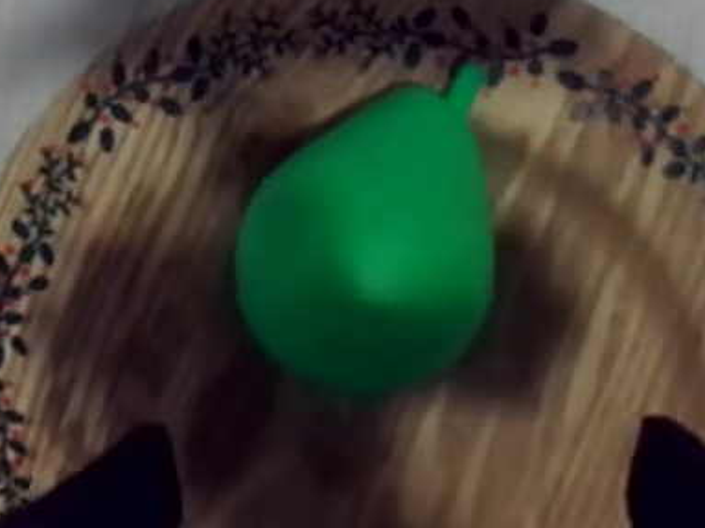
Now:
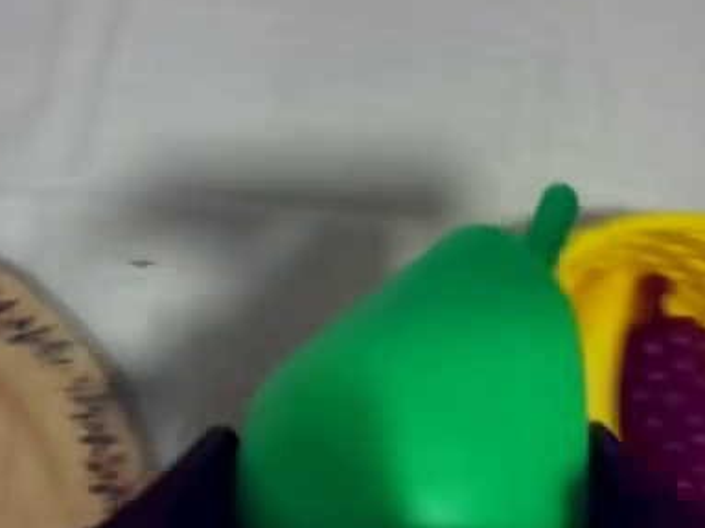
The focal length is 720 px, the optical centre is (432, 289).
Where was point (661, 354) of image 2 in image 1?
out of view
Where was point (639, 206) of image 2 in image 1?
out of view
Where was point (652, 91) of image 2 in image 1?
out of view
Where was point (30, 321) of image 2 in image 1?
out of view
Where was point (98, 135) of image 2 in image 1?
out of view
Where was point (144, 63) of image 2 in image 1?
out of view
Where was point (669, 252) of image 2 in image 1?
out of view
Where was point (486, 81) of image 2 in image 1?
out of view
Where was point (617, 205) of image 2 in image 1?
out of view
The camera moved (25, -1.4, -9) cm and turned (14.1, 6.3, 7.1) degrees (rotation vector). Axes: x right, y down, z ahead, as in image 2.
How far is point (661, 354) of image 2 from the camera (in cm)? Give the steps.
Match in image 1: out of view, so can't triangulate
Estimated depth ≈ 32.6 cm
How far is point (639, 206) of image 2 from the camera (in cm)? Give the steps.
Match in image 1: out of view, so can't triangulate
Estimated depth ≈ 38.1 cm
